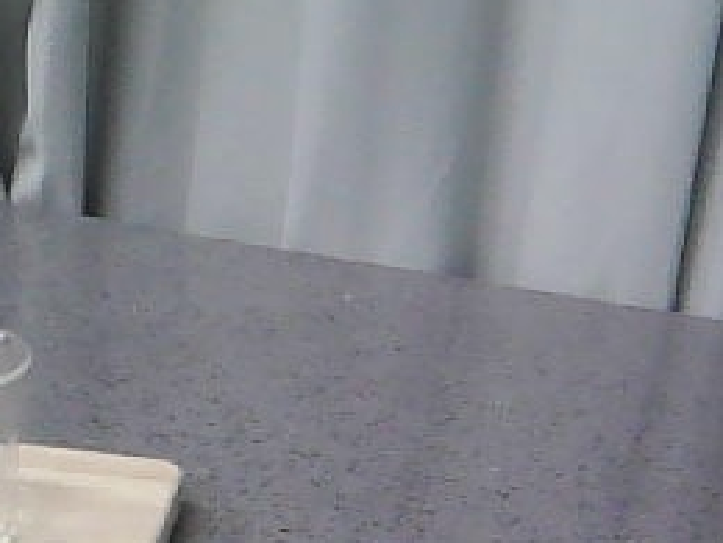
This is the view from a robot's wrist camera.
Question: what is distance of the spot at pixel [68, 307] to the camera
A: 68cm
B: 140cm
Answer: A: 68cm

Question: From the spot at pixel [279, 18], how far is the spot at pixel [568, 288]?
A: 22cm
B: 11cm
Answer: A: 22cm

Question: Looking at this photo, what's the depth of the spot at pixel [279, 18]?
A: 42cm
B: 78cm
C: 22cm
Answer: B: 78cm

Question: How far is the spot at pixel [577, 243] located from the spot at pixel [68, 307]?
A: 48cm
B: 80cm
C: 29cm
Answer: C: 29cm

Question: How far is the spot at pixel [407, 137] to the spot at pixel [504, 137]?
A: 2cm
B: 3cm
C: 6cm
D: 1cm
Answer: C: 6cm

Question: What distance is the spot at pixel [546, 87] from the camera at?
A: 47cm
B: 77cm
Answer: B: 77cm

Question: I want to know how far the spot at pixel [568, 288] is from the camera.
A: 39cm
B: 80cm
Answer: B: 80cm

Question: Estimate the camera's range to the spot at pixel [577, 243].
A: 36cm
B: 79cm
Answer: B: 79cm

